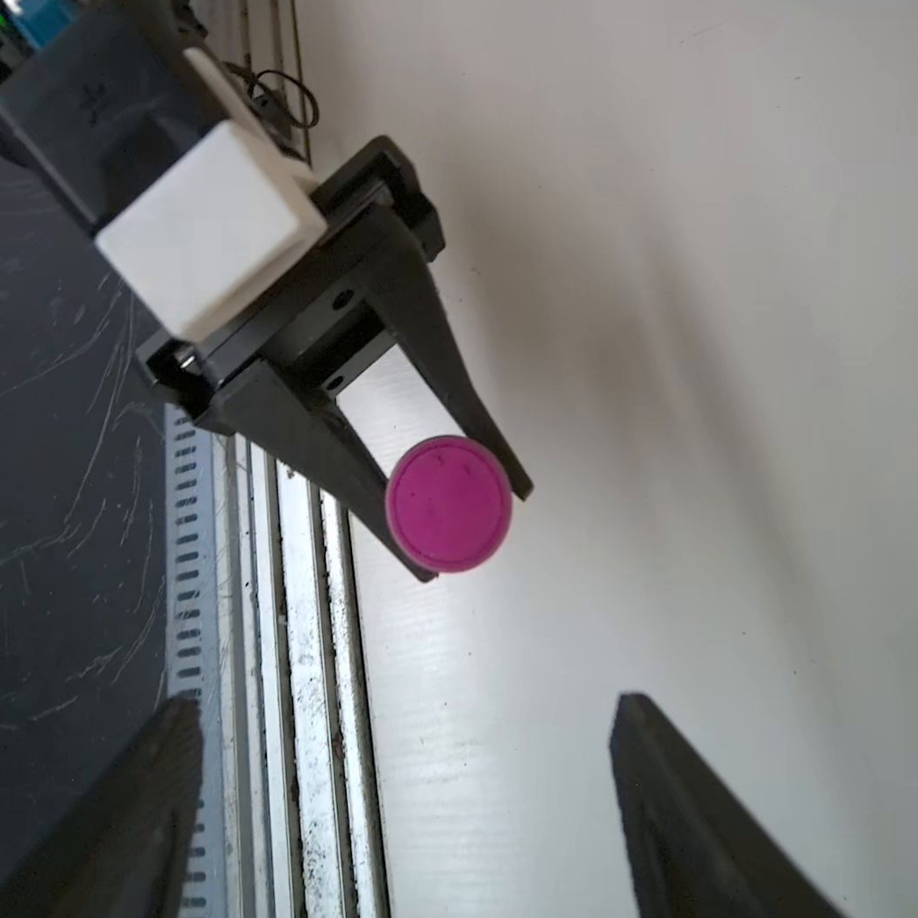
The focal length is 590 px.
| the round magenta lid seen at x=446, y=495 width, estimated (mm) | 32 |
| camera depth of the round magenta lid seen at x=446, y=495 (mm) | 153 |
